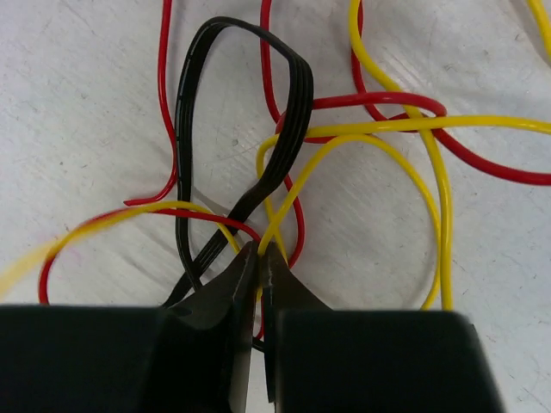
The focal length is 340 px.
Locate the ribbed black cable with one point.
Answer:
(293, 129)

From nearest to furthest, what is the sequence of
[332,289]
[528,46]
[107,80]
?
[528,46] → [107,80] → [332,289]

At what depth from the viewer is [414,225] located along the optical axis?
0.13 metres

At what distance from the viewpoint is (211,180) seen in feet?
0.46

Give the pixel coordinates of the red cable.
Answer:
(160, 86)

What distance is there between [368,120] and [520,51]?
0.05m

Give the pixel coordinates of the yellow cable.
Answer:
(430, 125)

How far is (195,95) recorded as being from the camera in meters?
0.13

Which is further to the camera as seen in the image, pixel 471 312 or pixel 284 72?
pixel 471 312

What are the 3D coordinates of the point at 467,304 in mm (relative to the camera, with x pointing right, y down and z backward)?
(83, 40, -145)

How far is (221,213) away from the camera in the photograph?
0.15m

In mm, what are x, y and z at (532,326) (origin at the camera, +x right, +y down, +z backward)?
(111, 50, -144)

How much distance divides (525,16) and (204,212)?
0.422ft

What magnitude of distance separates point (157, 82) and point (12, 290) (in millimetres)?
157

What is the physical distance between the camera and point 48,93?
0.14 meters

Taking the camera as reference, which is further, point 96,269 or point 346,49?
point 96,269

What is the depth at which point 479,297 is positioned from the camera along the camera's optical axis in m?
0.14

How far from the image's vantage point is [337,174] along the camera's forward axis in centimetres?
13.1

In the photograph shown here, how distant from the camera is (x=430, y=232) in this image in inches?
5.29
